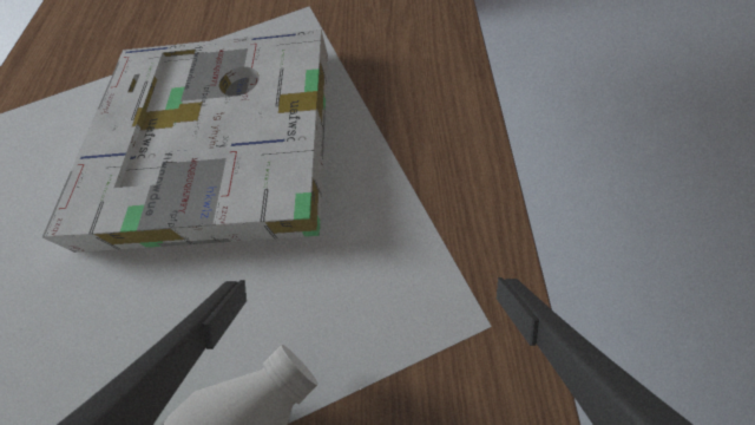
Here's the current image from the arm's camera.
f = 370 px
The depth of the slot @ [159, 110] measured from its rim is 5 millimeters.
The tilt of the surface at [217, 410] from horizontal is 32 degrees.
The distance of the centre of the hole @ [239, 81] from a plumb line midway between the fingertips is 243 millimeters.
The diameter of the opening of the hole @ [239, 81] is 36 millimeters.
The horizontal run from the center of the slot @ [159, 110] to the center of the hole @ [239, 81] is 71 millimeters.
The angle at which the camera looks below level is 62 degrees.
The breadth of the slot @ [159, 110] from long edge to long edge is 33 millimeters.
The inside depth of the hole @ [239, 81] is 12 millimeters.
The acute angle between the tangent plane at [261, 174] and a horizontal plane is 0 degrees.
